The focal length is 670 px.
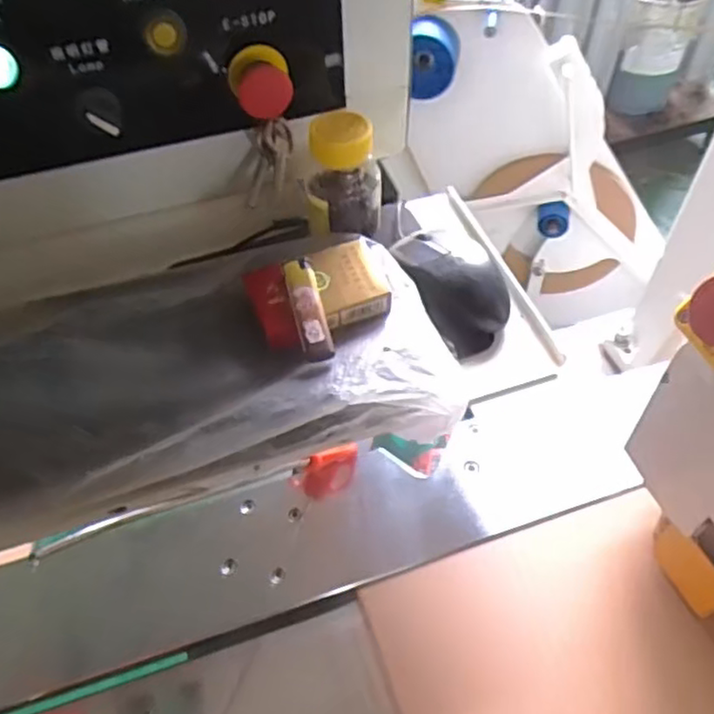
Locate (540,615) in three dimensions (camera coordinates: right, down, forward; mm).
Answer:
(140, 197, 513)

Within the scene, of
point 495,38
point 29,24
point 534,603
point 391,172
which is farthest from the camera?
point 391,172

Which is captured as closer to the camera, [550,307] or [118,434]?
[118,434]

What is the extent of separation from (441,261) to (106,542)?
1.144 ft

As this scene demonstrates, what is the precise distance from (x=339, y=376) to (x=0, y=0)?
0.323 metres

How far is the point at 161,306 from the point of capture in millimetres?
493

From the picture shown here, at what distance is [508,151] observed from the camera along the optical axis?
4.707 ft

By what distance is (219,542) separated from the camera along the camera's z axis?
55.1 centimetres

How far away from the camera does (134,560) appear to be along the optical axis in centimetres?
53.8

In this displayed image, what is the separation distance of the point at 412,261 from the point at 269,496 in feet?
0.786

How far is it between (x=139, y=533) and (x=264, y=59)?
1.248ft

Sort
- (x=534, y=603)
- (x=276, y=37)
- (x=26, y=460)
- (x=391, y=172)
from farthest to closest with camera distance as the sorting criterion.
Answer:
(x=391, y=172) > (x=276, y=37) > (x=534, y=603) > (x=26, y=460)

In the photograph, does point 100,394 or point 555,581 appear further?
point 555,581

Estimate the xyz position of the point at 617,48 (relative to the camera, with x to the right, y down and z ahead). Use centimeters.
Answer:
(83.6, -98.9, 215.2)

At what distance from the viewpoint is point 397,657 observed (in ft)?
1.606

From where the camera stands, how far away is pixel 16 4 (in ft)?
1.436

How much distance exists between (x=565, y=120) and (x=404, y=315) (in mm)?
1045

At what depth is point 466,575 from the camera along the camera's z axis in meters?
0.528

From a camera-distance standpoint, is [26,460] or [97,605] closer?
[26,460]

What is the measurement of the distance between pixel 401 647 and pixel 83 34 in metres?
0.497

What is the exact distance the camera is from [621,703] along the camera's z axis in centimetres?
47.5

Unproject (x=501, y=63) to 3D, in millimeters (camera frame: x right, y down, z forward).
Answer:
(279, -567, 1299)

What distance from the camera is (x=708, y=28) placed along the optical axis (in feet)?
7.171
